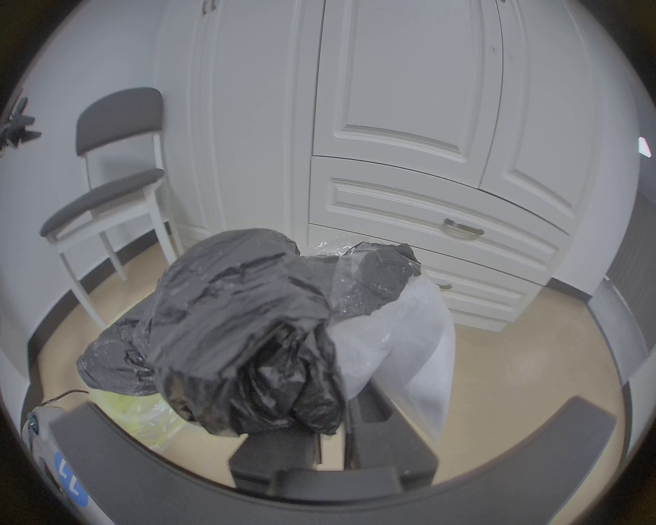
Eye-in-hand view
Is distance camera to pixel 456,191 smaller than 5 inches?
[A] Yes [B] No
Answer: B
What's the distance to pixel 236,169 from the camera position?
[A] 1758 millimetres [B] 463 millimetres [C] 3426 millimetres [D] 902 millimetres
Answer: B
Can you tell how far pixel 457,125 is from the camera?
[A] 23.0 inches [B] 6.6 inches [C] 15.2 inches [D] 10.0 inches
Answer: D
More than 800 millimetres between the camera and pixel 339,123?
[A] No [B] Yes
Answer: A
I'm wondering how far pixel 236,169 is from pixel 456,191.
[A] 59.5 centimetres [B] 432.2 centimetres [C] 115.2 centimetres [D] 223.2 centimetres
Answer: A
